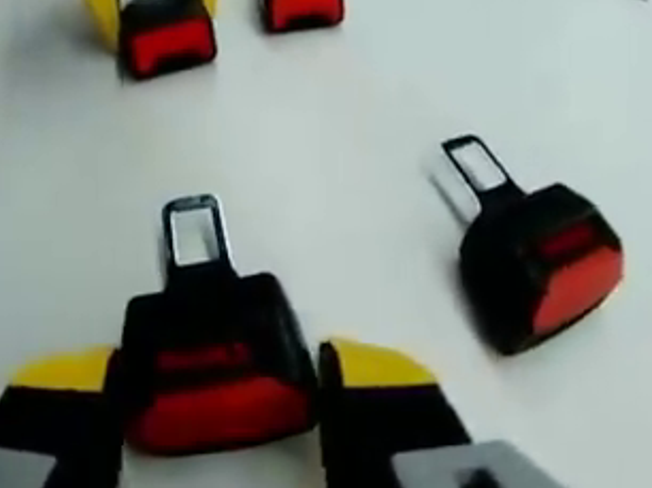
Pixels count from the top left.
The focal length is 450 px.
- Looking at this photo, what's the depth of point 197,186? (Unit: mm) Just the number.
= 175
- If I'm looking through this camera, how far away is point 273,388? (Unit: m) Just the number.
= 0.106
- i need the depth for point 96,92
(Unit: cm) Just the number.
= 21.3
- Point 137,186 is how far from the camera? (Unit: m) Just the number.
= 0.174
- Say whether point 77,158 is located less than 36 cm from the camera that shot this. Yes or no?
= Yes
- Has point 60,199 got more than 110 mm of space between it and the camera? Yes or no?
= Yes
